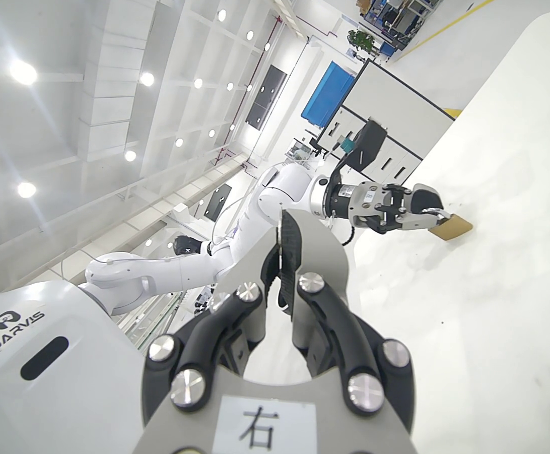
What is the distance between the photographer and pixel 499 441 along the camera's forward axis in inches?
6.49

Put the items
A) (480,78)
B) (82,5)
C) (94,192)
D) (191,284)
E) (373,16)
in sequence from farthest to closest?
1. (373,16)
2. (94,192)
3. (82,5)
4. (480,78)
5. (191,284)

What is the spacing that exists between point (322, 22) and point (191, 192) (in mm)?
5141

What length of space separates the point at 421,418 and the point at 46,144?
13.457ft

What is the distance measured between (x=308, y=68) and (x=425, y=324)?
6528 millimetres

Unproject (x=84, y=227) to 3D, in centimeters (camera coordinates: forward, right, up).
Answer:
(394.4, -330.3, 0.4)

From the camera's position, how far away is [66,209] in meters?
3.481

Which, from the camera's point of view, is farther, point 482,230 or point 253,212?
point 253,212

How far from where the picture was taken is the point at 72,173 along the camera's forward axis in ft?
10.745

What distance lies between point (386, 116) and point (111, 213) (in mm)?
4775

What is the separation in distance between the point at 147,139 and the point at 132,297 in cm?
454.0

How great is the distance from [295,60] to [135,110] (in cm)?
403.3

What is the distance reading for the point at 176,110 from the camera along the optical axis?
14.893 ft

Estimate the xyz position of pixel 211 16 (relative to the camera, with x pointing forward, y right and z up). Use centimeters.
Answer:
(396.9, -109.6, 372.0)

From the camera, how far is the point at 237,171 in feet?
20.208

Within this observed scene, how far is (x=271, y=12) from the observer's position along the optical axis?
17.804ft

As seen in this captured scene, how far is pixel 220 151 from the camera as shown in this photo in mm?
6196

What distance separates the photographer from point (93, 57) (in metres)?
2.657

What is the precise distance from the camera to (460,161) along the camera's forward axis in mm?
413

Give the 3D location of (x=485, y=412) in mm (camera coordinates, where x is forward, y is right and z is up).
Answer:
(188, 179, -158)

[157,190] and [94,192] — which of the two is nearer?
[94,192]

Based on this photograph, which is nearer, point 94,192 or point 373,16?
point 94,192

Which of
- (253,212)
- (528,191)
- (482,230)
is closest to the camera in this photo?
(528,191)
